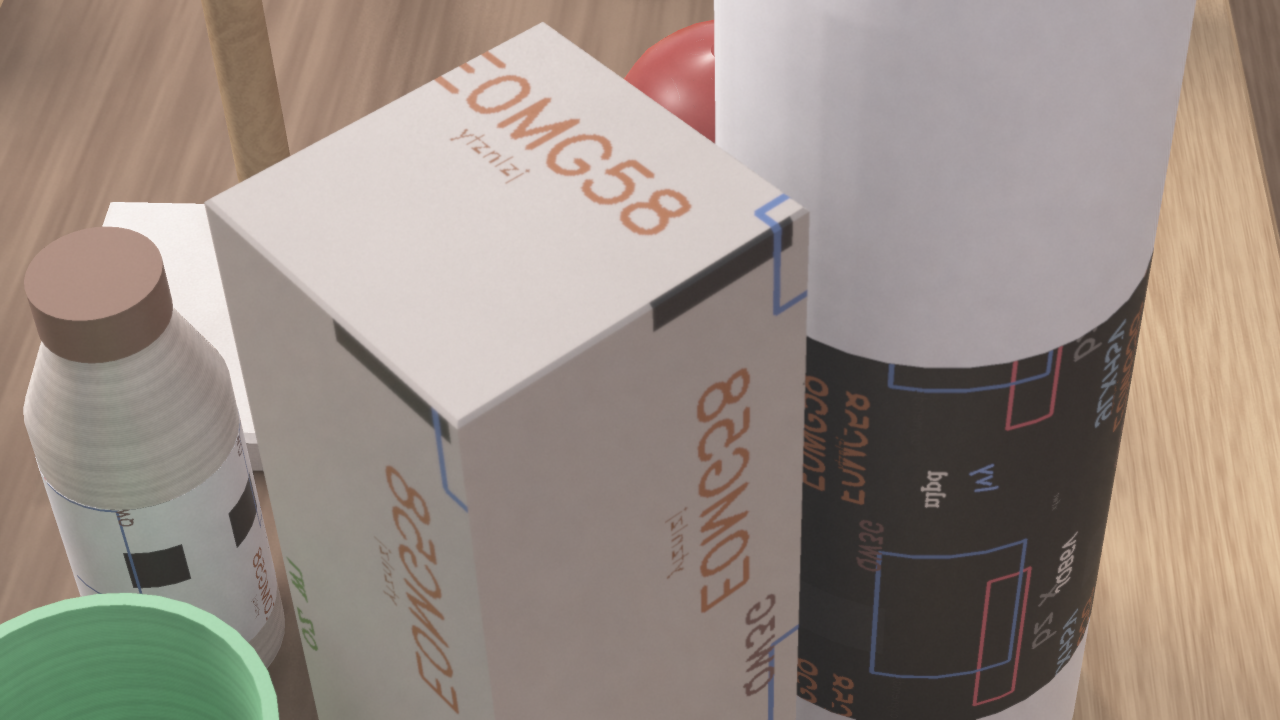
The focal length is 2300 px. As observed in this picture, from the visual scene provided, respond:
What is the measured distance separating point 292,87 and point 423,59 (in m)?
0.04

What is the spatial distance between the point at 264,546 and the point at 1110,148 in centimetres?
25.1

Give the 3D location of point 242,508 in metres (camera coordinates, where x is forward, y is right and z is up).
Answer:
(0.545, -0.094, -0.035)

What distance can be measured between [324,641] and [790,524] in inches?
3.82

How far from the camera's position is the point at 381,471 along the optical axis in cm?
37.9

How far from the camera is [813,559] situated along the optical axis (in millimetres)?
485

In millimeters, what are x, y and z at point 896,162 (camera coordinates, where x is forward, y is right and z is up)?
(399, 45, 34)

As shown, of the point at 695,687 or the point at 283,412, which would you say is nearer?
the point at 283,412

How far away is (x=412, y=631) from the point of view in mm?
407

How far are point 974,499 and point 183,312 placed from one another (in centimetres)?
27.9

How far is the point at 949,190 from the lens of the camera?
40.2cm

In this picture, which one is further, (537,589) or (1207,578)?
(1207,578)

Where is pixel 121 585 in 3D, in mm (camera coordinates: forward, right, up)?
(540, -122, -53)

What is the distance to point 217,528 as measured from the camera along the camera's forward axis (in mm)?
537

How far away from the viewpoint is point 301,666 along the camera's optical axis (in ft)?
1.91

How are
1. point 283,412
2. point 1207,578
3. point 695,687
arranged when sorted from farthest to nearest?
point 1207,578
point 695,687
point 283,412

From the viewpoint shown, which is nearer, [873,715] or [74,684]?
[74,684]

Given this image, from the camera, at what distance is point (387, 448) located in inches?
14.61

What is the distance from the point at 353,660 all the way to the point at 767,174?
0.405 ft

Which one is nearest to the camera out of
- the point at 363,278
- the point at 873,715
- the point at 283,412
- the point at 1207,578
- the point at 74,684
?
the point at 363,278

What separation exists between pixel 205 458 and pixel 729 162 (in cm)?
18.8

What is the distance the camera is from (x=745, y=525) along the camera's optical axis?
417 mm

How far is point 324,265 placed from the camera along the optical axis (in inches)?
14.52
